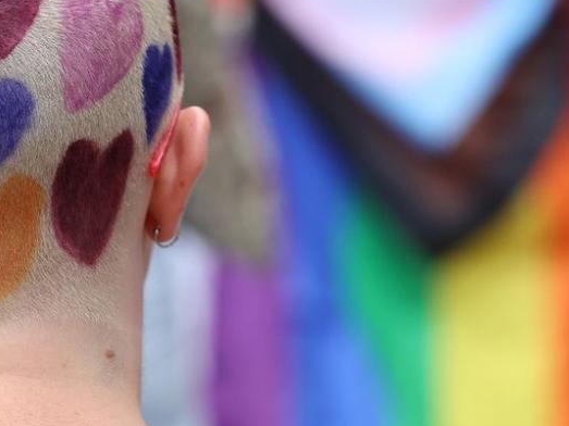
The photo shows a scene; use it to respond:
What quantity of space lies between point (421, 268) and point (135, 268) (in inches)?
202

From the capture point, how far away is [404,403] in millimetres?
8719

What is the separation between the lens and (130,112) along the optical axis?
3626 millimetres

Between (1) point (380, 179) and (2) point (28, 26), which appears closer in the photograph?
(2) point (28, 26)

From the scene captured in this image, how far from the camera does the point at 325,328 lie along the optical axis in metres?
8.76

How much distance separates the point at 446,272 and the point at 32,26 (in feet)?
17.8

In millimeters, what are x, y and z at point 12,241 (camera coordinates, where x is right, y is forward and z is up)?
(-274, 3526, -29)

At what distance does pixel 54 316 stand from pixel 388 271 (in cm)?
534

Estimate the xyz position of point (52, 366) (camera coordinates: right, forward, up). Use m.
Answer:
(-0.23, 3.44, -0.15)

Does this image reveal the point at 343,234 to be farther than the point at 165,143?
Yes

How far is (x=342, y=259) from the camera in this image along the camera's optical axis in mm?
8786

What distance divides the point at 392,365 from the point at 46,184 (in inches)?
207

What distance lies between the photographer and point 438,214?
8.70 meters

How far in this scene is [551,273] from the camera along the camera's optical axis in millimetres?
8725

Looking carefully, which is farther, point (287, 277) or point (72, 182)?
point (287, 277)

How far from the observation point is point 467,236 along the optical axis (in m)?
8.77

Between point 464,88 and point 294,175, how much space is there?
18.8 inches

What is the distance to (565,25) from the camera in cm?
902

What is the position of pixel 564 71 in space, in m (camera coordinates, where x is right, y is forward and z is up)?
(0.70, 8.86, 0.36)

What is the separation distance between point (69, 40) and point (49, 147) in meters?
0.11

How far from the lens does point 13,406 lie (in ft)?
11.0
